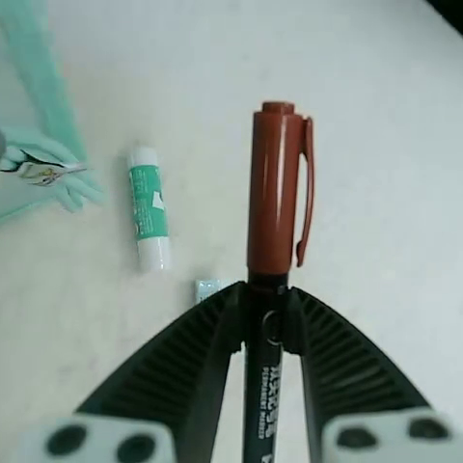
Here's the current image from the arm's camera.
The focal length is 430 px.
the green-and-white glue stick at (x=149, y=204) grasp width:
1.9 cm
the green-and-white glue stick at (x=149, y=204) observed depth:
28.1 cm
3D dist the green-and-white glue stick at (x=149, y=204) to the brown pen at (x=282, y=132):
18.4 cm
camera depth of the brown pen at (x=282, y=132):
11.8 cm
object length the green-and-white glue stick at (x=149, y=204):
8.3 cm
